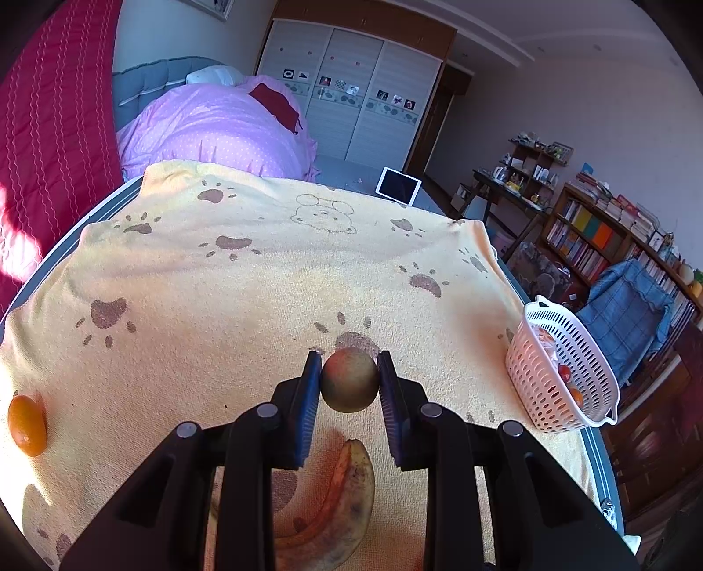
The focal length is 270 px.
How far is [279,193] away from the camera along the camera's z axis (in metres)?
0.420

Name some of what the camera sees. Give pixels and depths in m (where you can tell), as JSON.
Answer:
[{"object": "tabletop", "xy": [110, 202]}, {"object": "bed", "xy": [211, 128], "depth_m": 0.793}]

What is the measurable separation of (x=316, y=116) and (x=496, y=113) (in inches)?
104.06

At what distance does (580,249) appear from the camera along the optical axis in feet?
5.110

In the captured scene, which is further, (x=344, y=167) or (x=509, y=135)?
(x=509, y=135)

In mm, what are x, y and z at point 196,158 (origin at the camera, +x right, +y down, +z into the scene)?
(-551, -474, 782)

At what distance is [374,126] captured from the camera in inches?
126.20

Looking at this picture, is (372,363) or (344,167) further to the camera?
(344,167)

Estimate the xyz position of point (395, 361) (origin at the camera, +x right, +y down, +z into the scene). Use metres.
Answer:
(0.043, 0.066, 0.242)

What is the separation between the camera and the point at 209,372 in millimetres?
179

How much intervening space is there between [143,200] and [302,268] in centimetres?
29.3

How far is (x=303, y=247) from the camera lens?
323 millimetres

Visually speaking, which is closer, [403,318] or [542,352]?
[542,352]

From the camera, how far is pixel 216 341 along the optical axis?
19.9cm

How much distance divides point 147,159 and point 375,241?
1.094 meters

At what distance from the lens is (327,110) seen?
3.049 meters

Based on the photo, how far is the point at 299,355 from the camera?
8.57 inches

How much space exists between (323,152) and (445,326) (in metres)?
3.697
